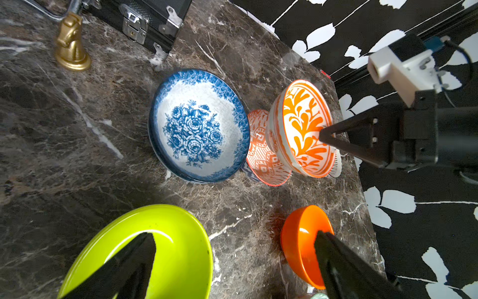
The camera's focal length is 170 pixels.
Looking at this frame, should the TCP go left to align with the plain lime bowl @ column 181, row 272? (Y/N)
=> Y
Looking at this frame, should the TCP go left to align with the plain orange bowl @ column 309, row 223? (Y/N)
=> N
Looking at this frame, should the TCP go left to align with the blue-white floral bowl @ column 198, row 123? (Y/N)
=> Y
What vertical correction in the tool frame aligns the tool tip with the blue-white floral bowl @ column 198, row 123?
=> up: 0.9 cm
